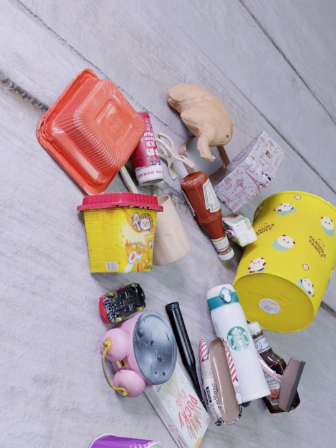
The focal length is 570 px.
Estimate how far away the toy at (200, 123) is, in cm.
121.1
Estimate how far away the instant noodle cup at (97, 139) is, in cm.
95.2
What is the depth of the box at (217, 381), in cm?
105.6
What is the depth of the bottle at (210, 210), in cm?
121.5
